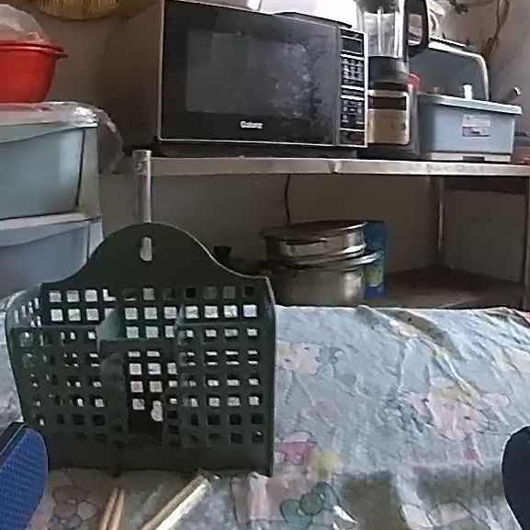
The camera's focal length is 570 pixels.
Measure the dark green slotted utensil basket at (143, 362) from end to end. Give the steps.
True size ≈ 17.5 cm
Opposite edges: (137, 468), (143, 224)
Size in the image = √((143 − 137)² + (468 − 224)²) = 244 px
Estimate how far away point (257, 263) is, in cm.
134.0
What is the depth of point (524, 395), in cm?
47.7
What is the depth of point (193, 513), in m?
0.317
